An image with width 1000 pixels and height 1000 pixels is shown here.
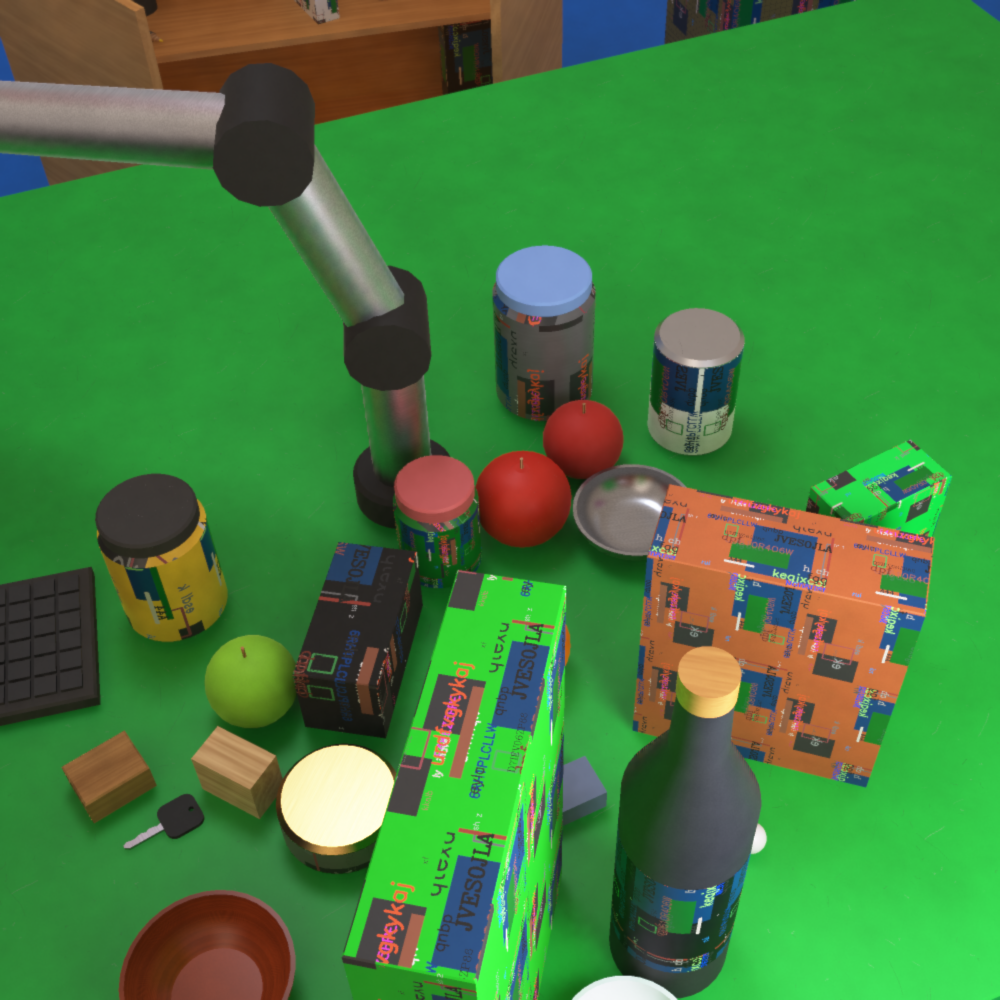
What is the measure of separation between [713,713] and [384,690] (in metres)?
0.359

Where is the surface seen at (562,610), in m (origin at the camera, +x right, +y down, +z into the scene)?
(0.031, 0.055, 0.654)

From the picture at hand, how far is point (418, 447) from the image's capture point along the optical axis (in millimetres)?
1055

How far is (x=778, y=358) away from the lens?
1.227 m

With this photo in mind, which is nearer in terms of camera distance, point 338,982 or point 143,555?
point 338,982

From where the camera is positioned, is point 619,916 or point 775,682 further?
point 775,682

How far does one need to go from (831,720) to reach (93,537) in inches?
24.18

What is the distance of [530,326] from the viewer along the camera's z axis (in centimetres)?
109.3

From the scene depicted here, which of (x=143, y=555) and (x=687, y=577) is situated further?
(x=143, y=555)

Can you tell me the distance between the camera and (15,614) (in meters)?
1.026

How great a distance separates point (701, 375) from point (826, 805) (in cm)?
35.6

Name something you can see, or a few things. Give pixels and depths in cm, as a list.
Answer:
- can (694, 381): 107.6 cm
- jar (161, 557): 95.4 cm

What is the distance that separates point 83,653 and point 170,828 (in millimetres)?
168

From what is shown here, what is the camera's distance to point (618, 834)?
2.433 feet

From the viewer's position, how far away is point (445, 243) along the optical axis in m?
1.360

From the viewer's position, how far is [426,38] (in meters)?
2.478

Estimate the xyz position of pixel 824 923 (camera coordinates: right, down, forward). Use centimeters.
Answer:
(21.1, 27.6, 85.7)

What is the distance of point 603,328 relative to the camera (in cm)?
126.3
